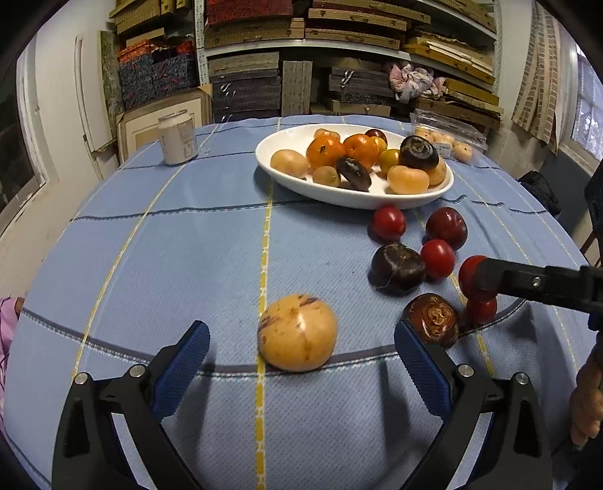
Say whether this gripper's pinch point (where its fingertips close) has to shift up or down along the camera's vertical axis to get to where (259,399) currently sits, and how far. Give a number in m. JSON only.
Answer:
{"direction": "down", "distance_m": 0.046}

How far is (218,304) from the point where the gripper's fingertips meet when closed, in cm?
6.4

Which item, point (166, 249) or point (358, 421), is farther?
point (166, 249)

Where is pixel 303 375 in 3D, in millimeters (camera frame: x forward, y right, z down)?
(122, 0, 69)

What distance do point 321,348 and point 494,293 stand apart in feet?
0.36

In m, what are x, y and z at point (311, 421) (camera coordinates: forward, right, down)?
(0.103, 0.004, 0.090)

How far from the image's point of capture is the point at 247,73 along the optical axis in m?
0.95

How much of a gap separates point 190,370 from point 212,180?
0.852 ft

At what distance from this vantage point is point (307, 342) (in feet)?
0.35

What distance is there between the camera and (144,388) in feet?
0.19

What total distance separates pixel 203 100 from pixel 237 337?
1301mm

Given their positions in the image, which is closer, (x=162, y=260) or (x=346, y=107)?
(x=162, y=260)

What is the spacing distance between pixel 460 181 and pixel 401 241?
0.23 m

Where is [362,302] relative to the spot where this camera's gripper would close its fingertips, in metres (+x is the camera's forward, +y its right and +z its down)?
(0.026, 0.042, -0.002)

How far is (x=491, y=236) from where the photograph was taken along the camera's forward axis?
208 millimetres

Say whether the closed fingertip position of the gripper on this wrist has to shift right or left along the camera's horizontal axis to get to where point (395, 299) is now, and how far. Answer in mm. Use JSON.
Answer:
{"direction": "right", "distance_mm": 67}

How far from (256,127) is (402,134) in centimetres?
33.8

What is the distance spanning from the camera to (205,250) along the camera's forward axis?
0.19 m

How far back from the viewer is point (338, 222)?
21.6cm

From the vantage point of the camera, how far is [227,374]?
0.396 ft

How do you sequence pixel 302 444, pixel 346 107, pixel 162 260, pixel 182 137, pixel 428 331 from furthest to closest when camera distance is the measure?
pixel 346 107
pixel 182 137
pixel 162 260
pixel 428 331
pixel 302 444

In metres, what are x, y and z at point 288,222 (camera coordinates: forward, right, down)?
(0.216, -0.013, -0.032)

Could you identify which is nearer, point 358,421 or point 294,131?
point 358,421

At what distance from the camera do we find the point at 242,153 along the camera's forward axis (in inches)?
13.84

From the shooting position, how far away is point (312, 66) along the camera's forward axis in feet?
3.29

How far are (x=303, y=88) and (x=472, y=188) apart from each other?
1167 mm

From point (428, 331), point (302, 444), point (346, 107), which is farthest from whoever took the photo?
point (346, 107)
